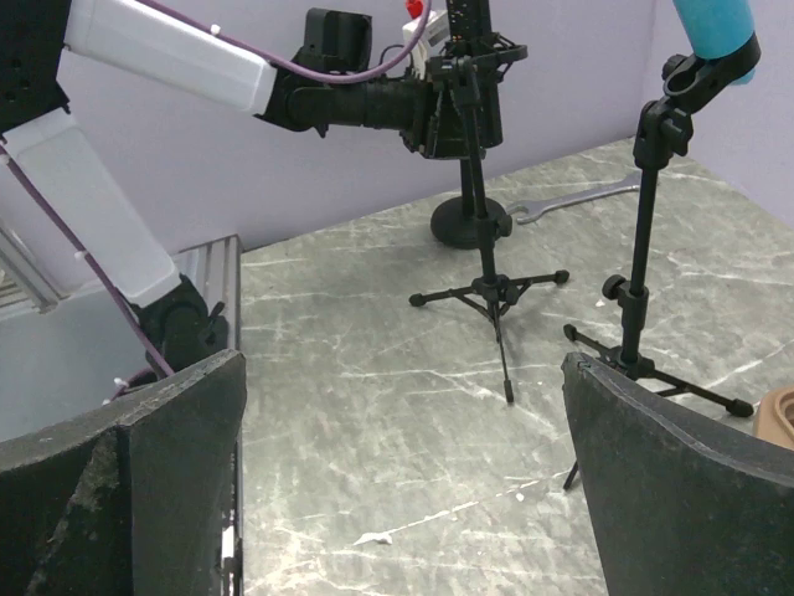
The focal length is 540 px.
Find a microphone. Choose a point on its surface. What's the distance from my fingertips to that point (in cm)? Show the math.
Where the fingertips would meet: at (401, 363), depth ≈ 14.9 cm
Microphone: at (710, 30), depth ≈ 29.2 cm
Ahead = object depth - fingertip depth = 29.2 - 14.9 = 14.3 cm
Right of the fingertips ≈ 16.3 cm
Down from the fingertips ≈ -16.4 cm
Total distance = √(ahead² + right² + down²) = √(14.3² + 16.3² + (-16.4)²) = 27.2 cm
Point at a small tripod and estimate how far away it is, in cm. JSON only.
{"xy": [495, 288], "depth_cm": 58.7}
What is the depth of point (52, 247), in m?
0.800
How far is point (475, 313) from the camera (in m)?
0.657
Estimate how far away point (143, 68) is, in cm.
45.6
